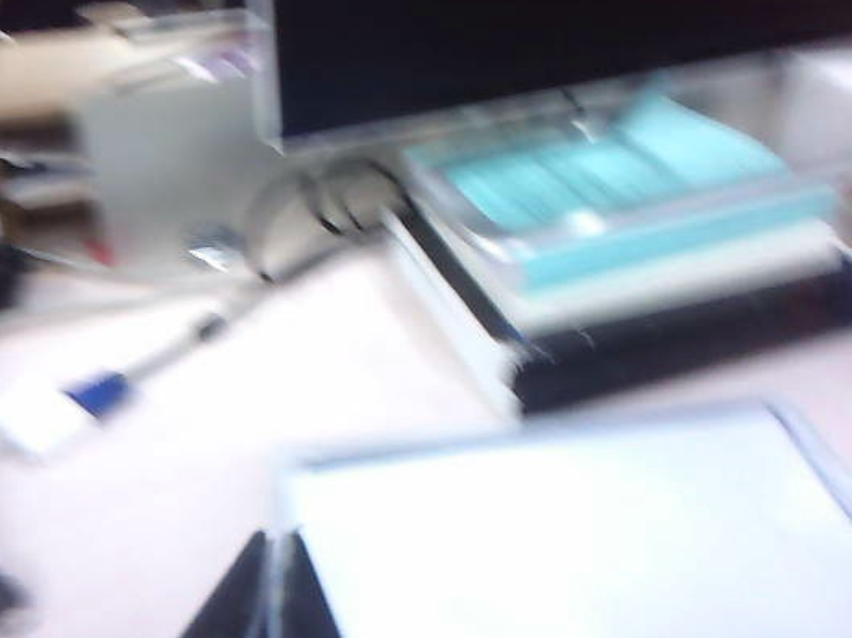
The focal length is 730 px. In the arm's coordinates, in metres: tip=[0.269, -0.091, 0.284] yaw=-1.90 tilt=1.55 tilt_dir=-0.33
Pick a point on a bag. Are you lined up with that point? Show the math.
Bag: pixel (577, 535)
Going straight down, the gripper lands: below the image
Gap right in the image ≈ 0.114 m
Gap up in the image ≈ 0.207 m
Image right, in the arm's axes = (cos(yaw), sin(yaw)) = (cos(-1.90), sin(-1.90)) = (-0.323, -0.946)
Image up, in the arm's axes = (-sin(yaw), cos(yaw)) = (0.946, -0.323)
Move = gap right × image right + gap up × image up = 0.114 × (-0.323, -0.946) + 0.207 × (0.946, -0.323) = (0.159, -0.175) m
New position = tip + move = (0.269, -0.091) + (0.159, -0.175) = (0.428, -0.266) m
Length of the move = √(0.159² + (-0.175)²) = 0.236 m
Lined up (within 0.02 m)? 0.236 ≥ 0.02, so no
